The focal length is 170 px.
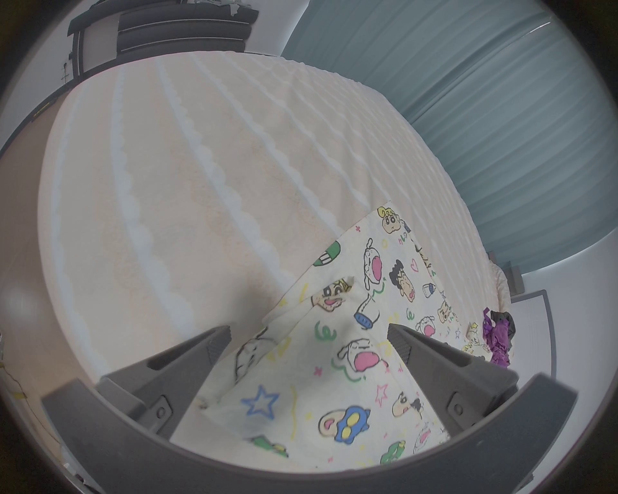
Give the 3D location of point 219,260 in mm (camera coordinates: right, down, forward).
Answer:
(-65, 10, 113)

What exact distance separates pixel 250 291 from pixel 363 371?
0.398ft

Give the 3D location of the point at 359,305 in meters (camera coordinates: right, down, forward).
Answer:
(0.048, 0.055, 0.149)

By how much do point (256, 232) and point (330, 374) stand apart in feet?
0.426

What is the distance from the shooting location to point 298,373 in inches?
3.97

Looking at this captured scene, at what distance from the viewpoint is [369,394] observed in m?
0.119

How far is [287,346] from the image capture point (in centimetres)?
10.5

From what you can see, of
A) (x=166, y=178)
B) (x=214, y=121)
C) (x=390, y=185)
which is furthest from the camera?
(x=390, y=185)

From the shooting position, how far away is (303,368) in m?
0.104

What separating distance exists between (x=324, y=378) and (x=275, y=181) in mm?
182

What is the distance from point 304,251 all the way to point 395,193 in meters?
0.239

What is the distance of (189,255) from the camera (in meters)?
0.104

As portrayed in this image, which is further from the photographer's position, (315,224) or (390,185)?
(390,185)

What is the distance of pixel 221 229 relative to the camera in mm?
121

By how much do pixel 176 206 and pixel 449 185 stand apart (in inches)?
42.63

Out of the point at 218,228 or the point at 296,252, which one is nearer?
the point at 218,228

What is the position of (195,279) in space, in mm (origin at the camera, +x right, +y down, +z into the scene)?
(-78, 23, 101)

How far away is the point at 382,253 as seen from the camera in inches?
7.90

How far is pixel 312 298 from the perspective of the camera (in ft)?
0.427

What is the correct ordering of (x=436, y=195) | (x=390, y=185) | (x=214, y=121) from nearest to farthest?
1. (x=214, y=121)
2. (x=390, y=185)
3. (x=436, y=195)

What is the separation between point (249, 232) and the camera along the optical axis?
13.2 centimetres

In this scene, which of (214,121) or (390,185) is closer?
(214,121)

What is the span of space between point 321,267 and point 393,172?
0.991 ft
